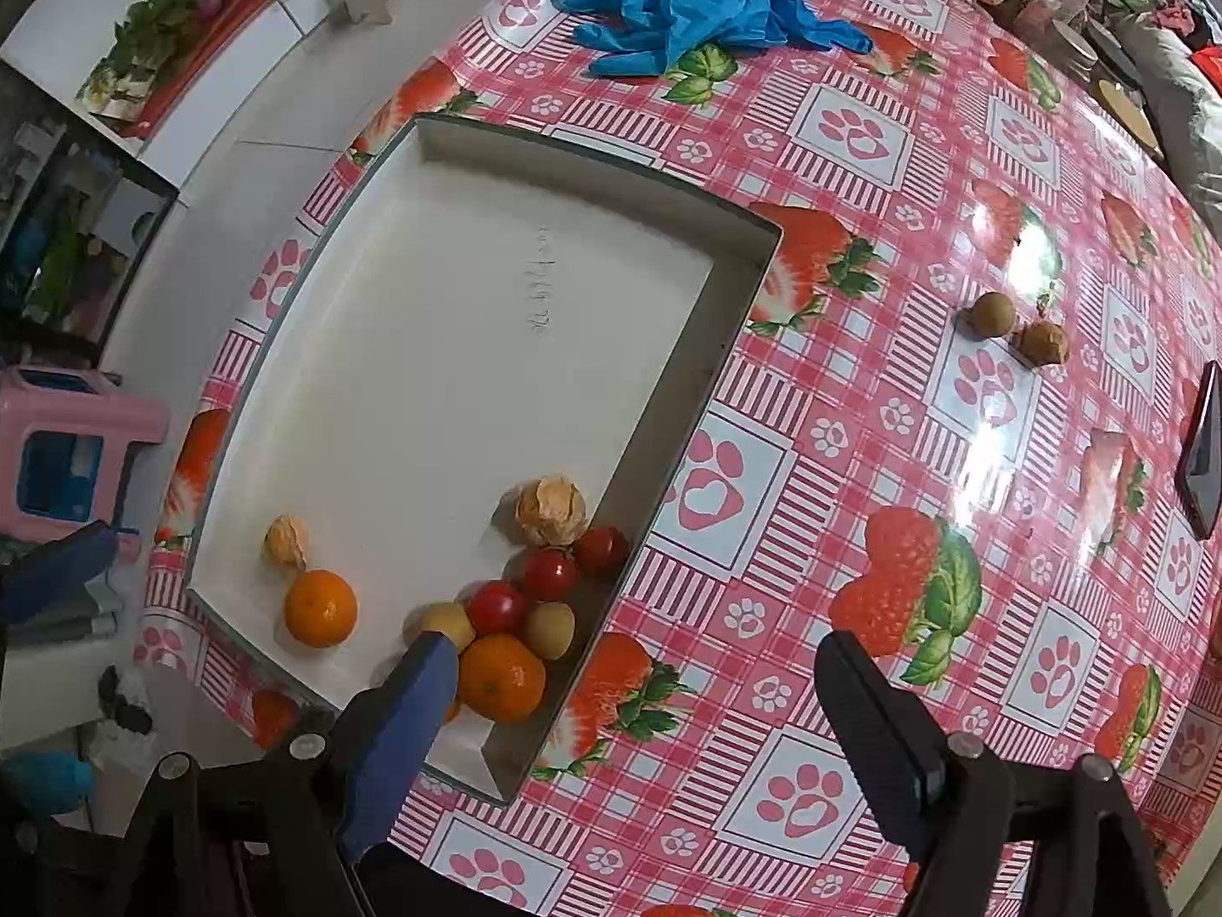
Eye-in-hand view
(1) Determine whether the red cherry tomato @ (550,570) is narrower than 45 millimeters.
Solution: Yes
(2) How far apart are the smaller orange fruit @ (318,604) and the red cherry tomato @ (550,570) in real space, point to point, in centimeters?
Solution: The smaller orange fruit @ (318,604) and the red cherry tomato @ (550,570) are 11.2 centimeters apart.
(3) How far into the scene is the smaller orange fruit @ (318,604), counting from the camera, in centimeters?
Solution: From the lens, the smaller orange fruit @ (318,604) is about 20.5 centimeters away.
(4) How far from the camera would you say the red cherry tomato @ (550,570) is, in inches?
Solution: From the viewpoint of this photo, the red cherry tomato @ (550,570) is 8.5 inches away.
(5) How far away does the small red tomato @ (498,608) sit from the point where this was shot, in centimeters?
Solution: The depth of the small red tomato @ (498,608) is 21.6 centimeters.
